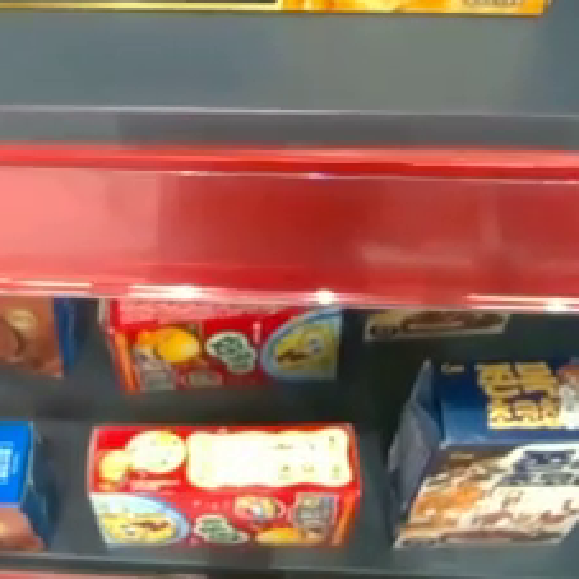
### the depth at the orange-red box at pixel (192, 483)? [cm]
Around 42.9 cm.

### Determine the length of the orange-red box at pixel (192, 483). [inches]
Around 5.5 in.

